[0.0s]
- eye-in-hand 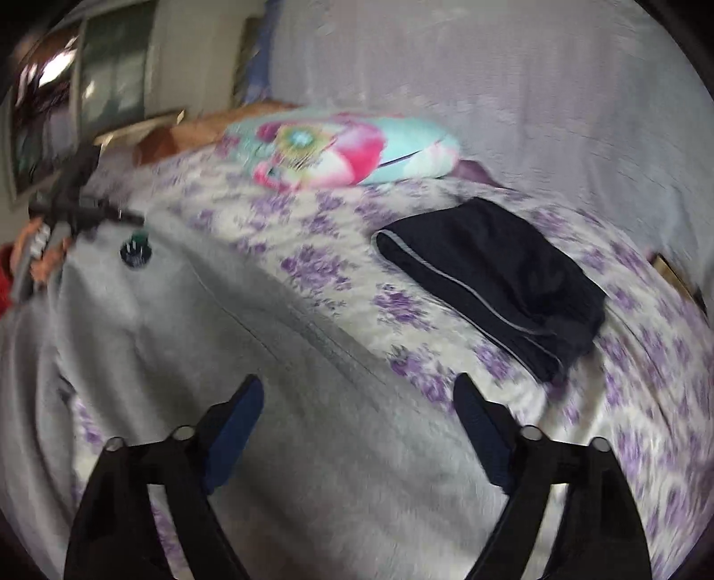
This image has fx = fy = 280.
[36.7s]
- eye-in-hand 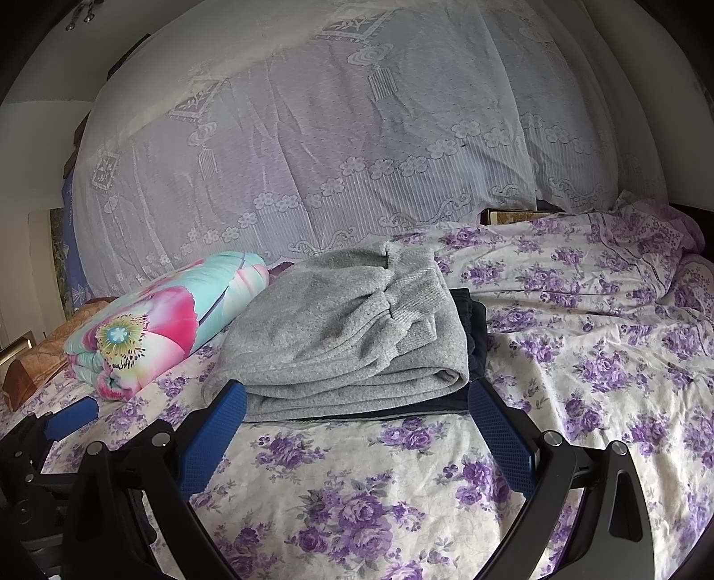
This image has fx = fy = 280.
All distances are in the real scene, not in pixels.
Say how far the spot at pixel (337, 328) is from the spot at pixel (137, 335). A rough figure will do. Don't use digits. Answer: thirty-one centimetres
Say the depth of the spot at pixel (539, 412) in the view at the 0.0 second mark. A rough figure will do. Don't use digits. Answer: nineteen centimetres
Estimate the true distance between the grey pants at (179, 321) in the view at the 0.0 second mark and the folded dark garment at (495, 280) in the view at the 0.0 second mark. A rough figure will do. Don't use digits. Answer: thirty centimetres
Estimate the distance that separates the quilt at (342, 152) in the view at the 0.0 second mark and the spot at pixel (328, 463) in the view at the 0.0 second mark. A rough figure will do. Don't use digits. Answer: forty-one centimetres
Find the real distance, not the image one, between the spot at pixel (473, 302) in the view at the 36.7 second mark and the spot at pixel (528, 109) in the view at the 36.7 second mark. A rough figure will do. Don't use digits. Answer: forty centimetres
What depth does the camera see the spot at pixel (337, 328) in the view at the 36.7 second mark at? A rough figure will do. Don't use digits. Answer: twenty-three centimetres
